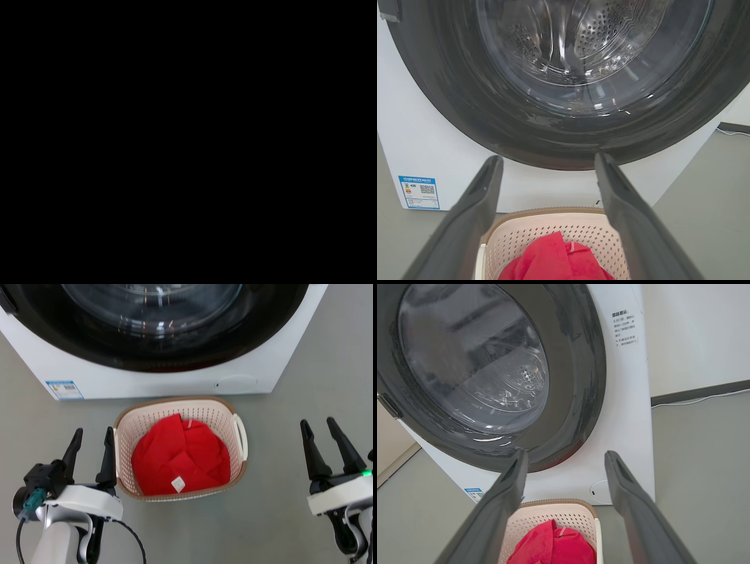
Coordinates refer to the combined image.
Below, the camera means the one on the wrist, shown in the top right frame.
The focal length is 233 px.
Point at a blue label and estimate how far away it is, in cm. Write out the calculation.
Pixel: (418, 192)
Endpoints: (403, 192), (436, 193)
Apparent span = √((436 - 403)² + (193 - 192)²) = 33 px
Physical span ≈ 7.2 cm
Distance = focal length · physical span / apparent span = 233 · 7.2 / 33 = 50.8 cm
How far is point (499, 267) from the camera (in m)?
0.437
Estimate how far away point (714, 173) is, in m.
0.856
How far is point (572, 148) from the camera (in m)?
0.394
